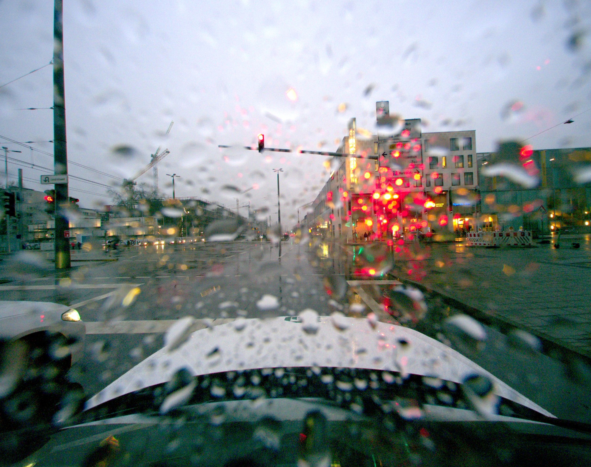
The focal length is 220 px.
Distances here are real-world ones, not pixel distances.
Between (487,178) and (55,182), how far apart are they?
64147 mm

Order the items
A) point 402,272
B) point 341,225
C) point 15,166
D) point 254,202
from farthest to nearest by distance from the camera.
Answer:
1. point 341,225
2. point 254,202
3. point 15,166
4. point 402,272

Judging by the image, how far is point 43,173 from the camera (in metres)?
9.93

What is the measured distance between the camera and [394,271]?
8167 mm

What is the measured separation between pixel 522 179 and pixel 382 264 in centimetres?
5873

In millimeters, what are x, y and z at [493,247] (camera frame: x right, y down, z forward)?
(13242, 1061, 15097)

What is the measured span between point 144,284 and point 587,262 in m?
15.0

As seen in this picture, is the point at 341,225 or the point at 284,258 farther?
the point at 341,225

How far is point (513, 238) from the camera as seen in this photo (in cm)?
1477

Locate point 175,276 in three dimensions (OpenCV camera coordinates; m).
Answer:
(-4.47, 1.58, 7.98)

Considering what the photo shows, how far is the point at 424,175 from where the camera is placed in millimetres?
10321

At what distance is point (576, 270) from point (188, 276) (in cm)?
1229

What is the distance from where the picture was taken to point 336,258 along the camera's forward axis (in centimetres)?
5611

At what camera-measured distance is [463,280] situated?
6128 millimetres

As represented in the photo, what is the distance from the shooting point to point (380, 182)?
35.3 ft

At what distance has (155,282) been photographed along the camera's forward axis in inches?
280

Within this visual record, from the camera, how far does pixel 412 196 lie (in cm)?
4802

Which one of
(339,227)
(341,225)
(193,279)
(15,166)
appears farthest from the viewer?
(339,227)

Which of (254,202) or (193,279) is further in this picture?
(254,202)

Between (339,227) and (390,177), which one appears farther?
(339,227)

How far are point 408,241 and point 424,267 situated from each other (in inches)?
718

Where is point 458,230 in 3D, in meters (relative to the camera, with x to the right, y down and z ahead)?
(32.02, -0.42, 44.66)

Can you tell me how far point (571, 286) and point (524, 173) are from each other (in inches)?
2398
